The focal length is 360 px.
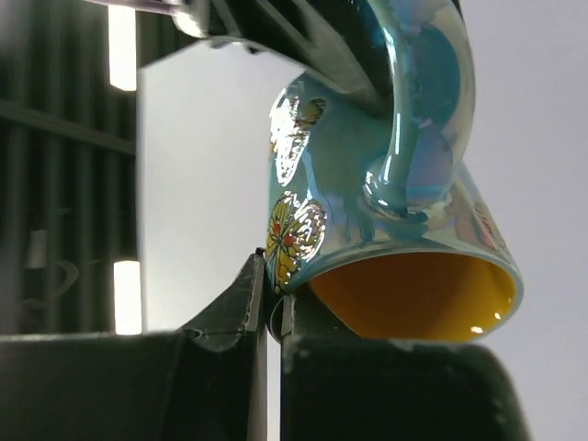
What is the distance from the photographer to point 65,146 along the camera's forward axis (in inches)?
69.07

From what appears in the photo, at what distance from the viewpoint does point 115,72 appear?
1968 mm

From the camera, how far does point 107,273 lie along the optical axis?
1818mm

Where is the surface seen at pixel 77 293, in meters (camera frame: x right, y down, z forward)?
(-1.028, 0.330, 1.715)

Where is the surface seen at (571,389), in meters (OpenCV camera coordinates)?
(0.436, 0.257, 0.558)

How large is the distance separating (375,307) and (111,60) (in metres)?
2.28

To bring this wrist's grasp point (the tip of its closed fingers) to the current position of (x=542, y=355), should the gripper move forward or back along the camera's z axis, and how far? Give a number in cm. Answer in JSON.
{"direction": "forward", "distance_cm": 42.9}

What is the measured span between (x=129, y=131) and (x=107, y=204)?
1.407ft

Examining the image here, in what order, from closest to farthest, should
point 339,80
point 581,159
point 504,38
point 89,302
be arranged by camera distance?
1. point 339,80
2. point 581,159
3. point 504,38
4. point 89,302

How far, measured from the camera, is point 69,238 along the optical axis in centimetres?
172.0

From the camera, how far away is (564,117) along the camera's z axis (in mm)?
594

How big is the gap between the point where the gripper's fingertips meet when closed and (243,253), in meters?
0.65

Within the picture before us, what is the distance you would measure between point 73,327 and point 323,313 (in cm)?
195.8

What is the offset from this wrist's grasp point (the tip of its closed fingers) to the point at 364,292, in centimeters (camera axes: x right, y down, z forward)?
(3.6, 1.2, 0.4)

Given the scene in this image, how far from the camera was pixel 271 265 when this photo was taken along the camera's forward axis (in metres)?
0.12

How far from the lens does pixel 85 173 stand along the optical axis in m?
1.80

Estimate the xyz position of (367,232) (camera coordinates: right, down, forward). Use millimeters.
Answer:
(21, 2, 101)

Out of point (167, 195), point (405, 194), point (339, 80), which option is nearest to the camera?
point (405, 194)

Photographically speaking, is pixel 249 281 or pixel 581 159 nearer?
pixel 249 281

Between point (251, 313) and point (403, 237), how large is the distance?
1.78 inches

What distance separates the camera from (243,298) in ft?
0.32

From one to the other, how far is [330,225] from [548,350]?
2.132 ft

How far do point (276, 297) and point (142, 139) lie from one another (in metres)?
1.03

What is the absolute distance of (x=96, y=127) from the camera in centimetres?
186.7

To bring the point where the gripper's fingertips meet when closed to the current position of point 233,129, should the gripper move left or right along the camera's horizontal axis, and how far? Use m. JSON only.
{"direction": "left", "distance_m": 0.131}

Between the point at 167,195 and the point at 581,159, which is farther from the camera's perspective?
the point at 167,195

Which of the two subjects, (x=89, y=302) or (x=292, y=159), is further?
(x=89, y=302)
